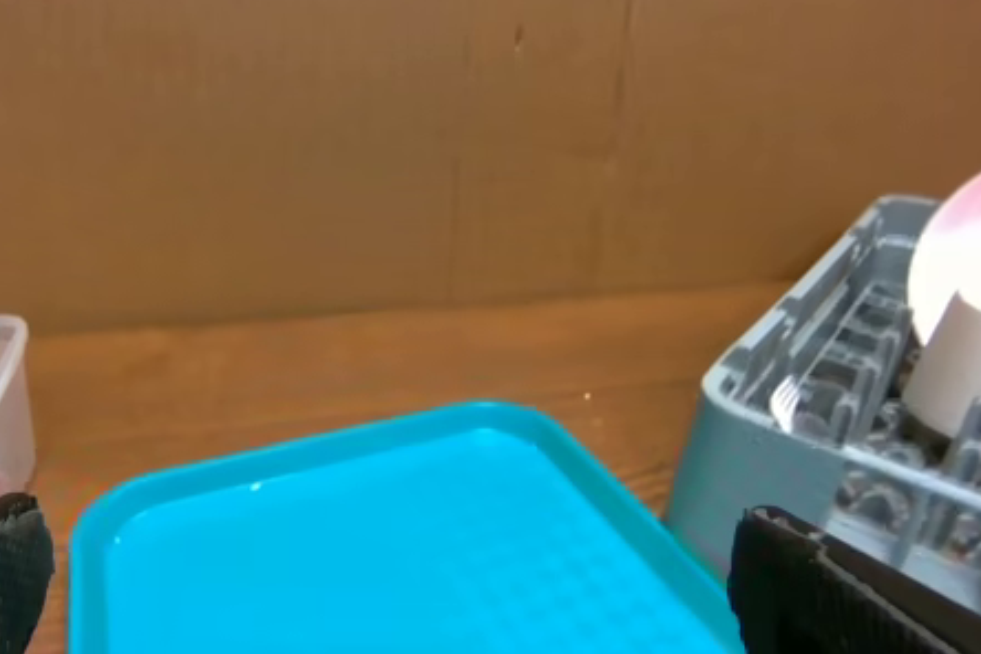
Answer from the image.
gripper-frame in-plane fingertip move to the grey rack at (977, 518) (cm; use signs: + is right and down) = [24.0, 14.4]
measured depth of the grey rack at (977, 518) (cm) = 29.2
